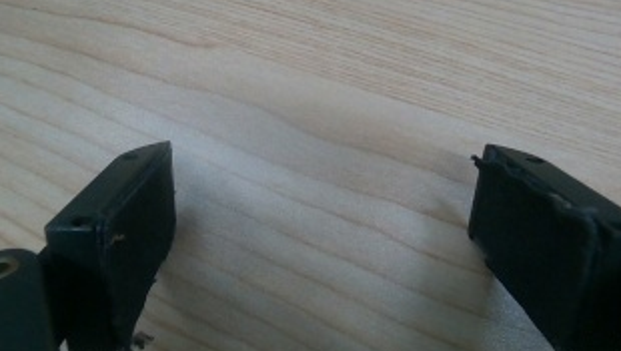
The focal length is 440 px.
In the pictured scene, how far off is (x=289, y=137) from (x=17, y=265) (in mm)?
76

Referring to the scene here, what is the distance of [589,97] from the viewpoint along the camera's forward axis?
13.4cm

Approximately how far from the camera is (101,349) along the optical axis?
0.066 meters

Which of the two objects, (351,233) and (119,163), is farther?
(351,233)

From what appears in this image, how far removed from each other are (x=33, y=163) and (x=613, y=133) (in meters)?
0.163

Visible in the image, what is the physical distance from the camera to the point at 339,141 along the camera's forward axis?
122mm

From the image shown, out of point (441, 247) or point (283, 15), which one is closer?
point (441, 247)

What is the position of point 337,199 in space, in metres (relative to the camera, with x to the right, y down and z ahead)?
(0.007, 0.006, 0.115)

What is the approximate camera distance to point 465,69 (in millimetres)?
136

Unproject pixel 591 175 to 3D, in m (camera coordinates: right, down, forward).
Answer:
(0.076, 0.000, 0.123)

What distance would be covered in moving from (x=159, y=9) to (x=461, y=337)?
130 millimetres

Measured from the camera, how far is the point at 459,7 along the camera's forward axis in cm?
14.8

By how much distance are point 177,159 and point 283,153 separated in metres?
0.029

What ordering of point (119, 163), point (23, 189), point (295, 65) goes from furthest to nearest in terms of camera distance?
1. point (295, 65)
2. point (23, 189)
3. point (119, 163)

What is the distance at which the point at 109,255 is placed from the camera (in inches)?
2.44

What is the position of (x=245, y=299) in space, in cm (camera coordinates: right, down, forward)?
(-1.5, 2.9, 10.2)

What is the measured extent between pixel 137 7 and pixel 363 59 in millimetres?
77

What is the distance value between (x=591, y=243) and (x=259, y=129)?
82 millimetres

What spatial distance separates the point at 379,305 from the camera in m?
0.104

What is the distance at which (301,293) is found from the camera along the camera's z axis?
0.104m

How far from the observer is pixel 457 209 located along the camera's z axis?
4.56 inches

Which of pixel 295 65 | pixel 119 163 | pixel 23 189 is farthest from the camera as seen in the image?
pixel 295 65

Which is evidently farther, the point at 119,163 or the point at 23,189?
the point at 23,189
